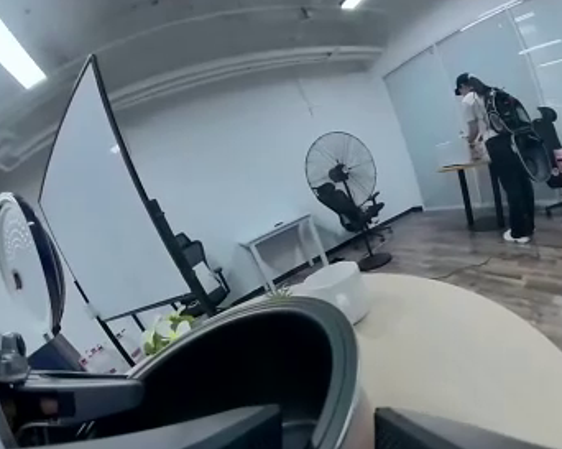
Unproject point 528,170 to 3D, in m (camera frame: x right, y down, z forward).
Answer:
(1.990, -0.601, 1.495)

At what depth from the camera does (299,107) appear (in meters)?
3.59

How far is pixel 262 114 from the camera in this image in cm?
344.6

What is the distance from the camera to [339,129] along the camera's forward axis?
3.70 m

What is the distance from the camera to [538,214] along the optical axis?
186.1 centimetres

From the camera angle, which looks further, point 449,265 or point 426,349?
point 449,265

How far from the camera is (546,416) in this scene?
0.282ft

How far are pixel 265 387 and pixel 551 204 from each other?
11.489 ft

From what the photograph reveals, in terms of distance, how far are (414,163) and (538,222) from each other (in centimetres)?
228.5

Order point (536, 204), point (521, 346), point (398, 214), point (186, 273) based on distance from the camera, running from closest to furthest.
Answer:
1. point (521, 346)
2. point (186, 273)
3. point (536, 204)
4. point (398, 214)

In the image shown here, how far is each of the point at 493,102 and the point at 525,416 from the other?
95.58 inches

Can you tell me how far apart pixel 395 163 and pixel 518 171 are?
2376 millimetres

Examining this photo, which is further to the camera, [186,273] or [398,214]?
[398,214]

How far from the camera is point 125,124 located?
3.01m

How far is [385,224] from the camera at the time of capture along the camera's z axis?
3.78 metres

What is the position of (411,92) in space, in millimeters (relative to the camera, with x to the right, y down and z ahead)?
(1848, -2094, 3380)

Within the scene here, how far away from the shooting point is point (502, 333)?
19.9cm

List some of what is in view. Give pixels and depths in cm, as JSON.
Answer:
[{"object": "inner pot", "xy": [239, 367], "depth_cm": 16.3}]
